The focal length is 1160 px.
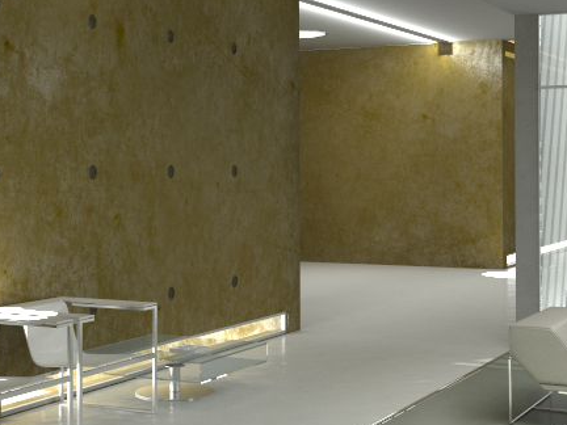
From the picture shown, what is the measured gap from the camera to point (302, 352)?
9378mm

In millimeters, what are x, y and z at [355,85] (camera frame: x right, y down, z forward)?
(1086, -1931, 17737)

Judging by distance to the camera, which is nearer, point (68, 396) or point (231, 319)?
point (68, 396)

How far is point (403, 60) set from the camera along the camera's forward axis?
17388 millimetres

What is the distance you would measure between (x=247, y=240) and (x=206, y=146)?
3.40ft

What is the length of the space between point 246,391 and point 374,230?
10129 mm

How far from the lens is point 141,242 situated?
821cm

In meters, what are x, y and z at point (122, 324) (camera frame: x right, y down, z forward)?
(-1.11, 0.77, 8.01)

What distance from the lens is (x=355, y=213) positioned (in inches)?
702

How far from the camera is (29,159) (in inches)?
277

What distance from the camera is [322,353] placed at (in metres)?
9.32

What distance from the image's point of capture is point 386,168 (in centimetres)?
1758

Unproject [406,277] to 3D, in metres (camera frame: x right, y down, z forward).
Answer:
(1.63, 0.86, 15.68)

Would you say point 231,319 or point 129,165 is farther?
point 231,319

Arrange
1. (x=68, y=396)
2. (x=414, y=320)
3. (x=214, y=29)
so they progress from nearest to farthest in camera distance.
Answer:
(x=68, y=396) → (x=214, y=29) → (x=414, y=320)

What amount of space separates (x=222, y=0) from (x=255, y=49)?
66 centimetres

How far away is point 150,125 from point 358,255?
9.85 meters

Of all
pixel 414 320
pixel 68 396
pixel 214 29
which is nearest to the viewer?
pixel 68 396

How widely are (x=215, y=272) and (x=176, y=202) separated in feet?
2.73

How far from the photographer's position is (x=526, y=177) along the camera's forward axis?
9468 millimetres

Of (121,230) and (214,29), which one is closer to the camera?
(121,230)

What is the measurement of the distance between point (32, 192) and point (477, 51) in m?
11.0

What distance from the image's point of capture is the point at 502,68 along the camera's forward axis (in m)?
16.8
